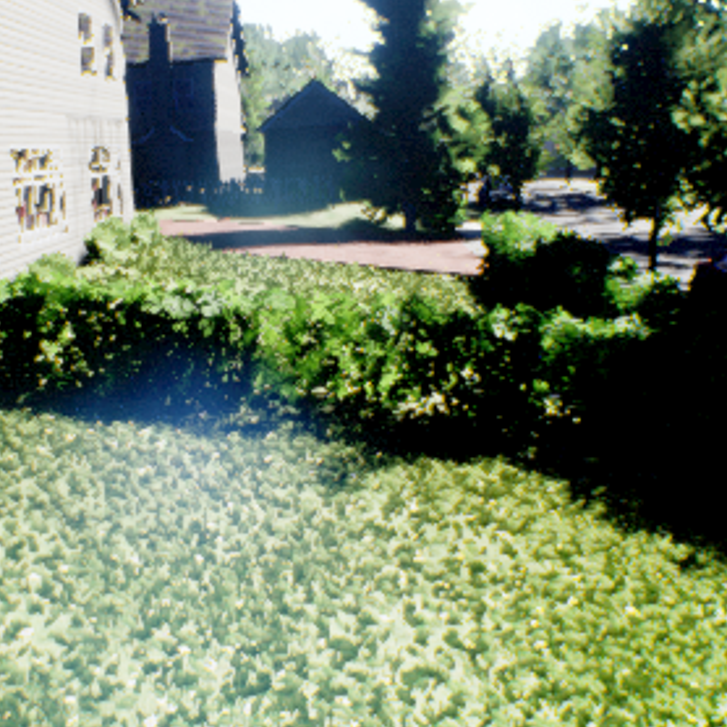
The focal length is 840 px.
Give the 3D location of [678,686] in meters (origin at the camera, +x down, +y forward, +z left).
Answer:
(2.21, 6.34, -2.11)

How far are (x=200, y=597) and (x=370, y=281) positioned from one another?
1655 cm

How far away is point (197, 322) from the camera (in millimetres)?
10664

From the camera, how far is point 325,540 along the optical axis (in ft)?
25.0

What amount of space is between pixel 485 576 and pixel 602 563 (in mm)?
1106

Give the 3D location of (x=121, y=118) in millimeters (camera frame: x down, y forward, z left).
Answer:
(-7021, 22818, 6950)

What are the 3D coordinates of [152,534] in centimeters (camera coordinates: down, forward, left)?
(151, 731, 189)

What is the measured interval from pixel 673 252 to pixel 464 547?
25028 mm

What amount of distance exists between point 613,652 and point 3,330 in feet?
26.7

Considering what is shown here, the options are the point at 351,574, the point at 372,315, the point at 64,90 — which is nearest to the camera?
the point at 351,574

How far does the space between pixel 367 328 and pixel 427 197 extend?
87.1 feet

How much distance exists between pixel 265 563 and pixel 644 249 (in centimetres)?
2708

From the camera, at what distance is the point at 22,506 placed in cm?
743

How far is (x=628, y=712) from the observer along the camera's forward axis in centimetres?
610

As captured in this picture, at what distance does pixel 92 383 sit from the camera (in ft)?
35.6

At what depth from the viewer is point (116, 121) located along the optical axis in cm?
2226

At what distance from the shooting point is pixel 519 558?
7.90m

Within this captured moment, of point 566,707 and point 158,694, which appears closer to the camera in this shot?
point 158,694

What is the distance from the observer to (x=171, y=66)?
39.5 metres

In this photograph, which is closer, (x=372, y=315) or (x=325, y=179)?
(x=372, y=315)

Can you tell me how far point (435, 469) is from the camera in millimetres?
9639

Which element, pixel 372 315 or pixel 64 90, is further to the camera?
pixel 64 90

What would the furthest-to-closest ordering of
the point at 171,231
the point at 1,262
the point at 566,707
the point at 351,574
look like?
the point at 171,231, the point at 1,262, the point at 351,574, the point at 566,707
